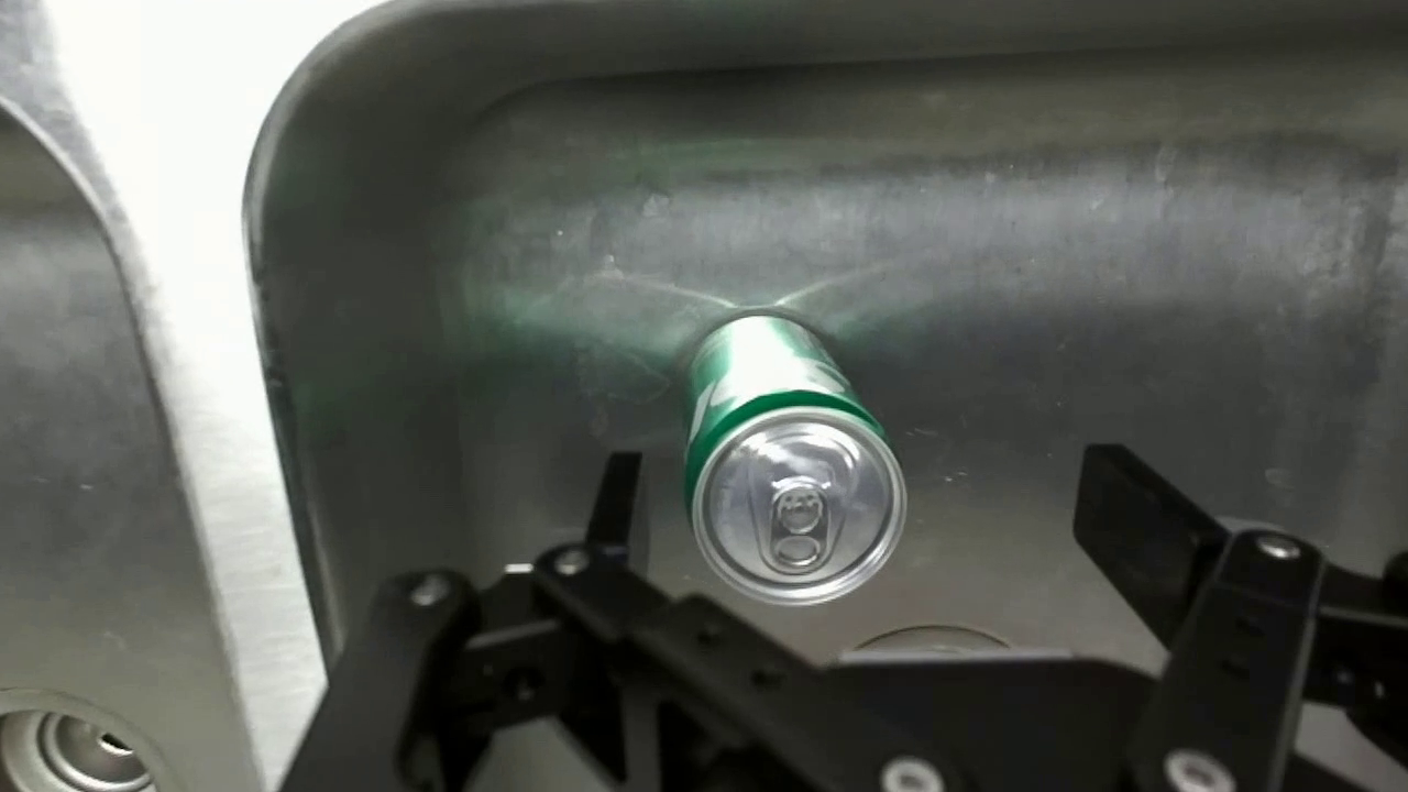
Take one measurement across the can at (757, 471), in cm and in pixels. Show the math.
Real size ≈ 5.1 cm
Edges: (689, 504), (872, 418)
Apparent size = √((872 − 689)² + (504 − 418)²) = 202 px
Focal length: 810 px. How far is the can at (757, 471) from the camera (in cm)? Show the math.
Depth = focal length × real size ÷ apparent size = 810 × 5.1 ÷ 202 = 20.5 cm
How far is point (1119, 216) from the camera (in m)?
0.285
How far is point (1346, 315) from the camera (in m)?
0.296
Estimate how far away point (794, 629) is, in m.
0.330
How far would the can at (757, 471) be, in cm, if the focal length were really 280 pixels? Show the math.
Depth = focal length × real size ÷ apparent size = 280 × 5.1 ÷ 202 = 7.1 cm
